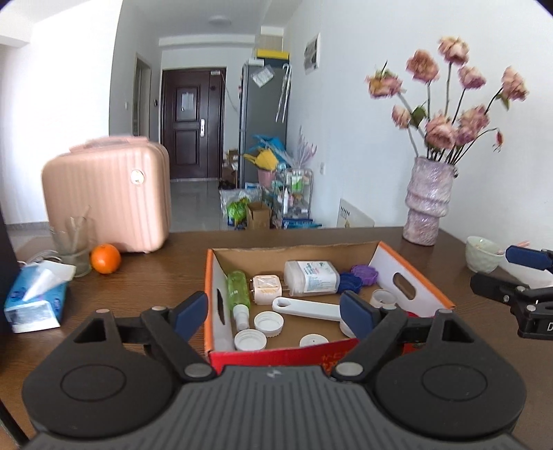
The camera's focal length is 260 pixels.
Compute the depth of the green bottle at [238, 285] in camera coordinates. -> I'd say 39.6 cm.
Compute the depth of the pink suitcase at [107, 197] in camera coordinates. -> I'd say 43.8 cm.
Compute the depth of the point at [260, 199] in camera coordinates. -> I'd say 270.6 cm.
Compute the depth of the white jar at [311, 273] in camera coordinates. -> I'd say 41.0 cm.
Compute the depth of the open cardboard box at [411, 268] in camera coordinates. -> I'd say 38.5 cm.
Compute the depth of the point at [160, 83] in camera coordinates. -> I'd say 372.0 cm.
